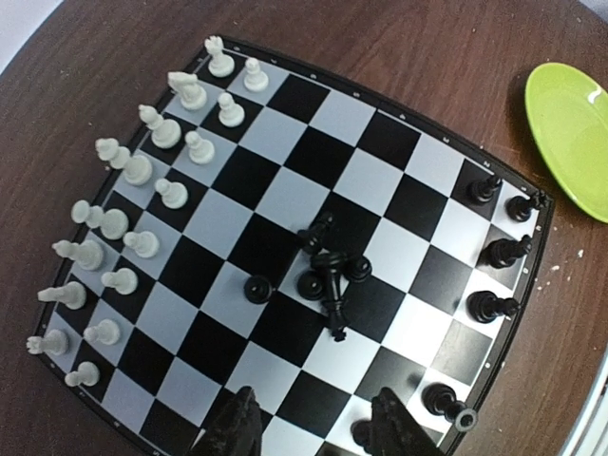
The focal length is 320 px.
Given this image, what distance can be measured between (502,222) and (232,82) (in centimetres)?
19.8

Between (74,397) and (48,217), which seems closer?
(74,397)

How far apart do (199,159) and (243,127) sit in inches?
1.34

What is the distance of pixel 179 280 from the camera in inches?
6.70

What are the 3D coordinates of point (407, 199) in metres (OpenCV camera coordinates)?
(0.054, -0.022, 0.179)

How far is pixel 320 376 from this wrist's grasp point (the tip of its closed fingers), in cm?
7.1

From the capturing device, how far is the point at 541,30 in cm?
23.4

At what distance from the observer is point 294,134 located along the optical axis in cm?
18.7

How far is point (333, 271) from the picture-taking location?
6.16 inches

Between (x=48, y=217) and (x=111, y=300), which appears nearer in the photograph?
(x=111, y=300)

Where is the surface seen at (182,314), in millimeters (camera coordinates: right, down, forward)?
(-73, 44, 167)

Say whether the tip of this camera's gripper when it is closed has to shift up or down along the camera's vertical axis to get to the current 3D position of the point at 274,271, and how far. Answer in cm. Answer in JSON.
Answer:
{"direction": "up", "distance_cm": 3.5}

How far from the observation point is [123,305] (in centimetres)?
16.7

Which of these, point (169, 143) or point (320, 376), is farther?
point (169, 143)

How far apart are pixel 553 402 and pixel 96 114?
0.42 meters

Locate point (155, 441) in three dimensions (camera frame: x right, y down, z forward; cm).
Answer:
(-9.6, 12.4, 15.2)

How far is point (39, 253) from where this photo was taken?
0.19 meters

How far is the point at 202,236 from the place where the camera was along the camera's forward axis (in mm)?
175

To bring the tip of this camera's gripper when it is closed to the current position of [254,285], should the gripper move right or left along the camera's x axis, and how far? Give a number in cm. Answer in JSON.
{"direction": "left", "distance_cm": 3.2}

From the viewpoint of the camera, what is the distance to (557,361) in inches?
6.86

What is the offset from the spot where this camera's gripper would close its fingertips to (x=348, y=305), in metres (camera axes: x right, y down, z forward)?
(0.018, -0.017, 0.075)

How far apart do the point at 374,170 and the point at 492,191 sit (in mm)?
73

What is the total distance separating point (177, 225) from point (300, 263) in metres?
0.08

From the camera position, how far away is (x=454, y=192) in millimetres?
180

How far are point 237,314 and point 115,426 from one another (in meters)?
0.12
